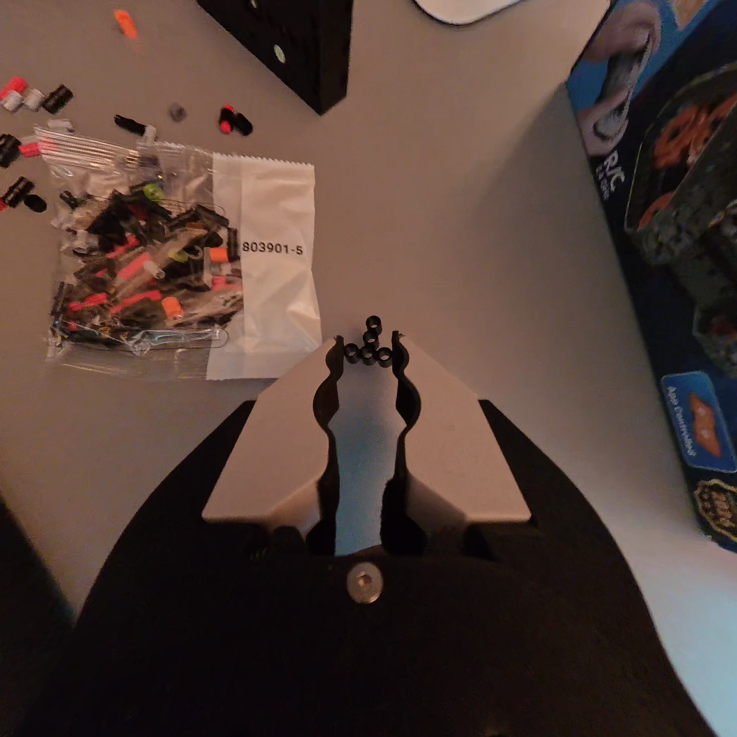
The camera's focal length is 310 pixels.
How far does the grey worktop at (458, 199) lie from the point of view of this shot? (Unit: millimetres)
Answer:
It's roughly 195 millimetres from the lens.
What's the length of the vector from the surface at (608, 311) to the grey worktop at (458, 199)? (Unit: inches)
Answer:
Straight line: 4.7 inches.
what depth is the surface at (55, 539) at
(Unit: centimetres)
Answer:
I'd say 13.6 centimetres.
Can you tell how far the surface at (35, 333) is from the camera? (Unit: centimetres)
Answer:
It's about 14.9 centimetres away.
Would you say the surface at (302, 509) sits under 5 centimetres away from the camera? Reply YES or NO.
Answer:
NO
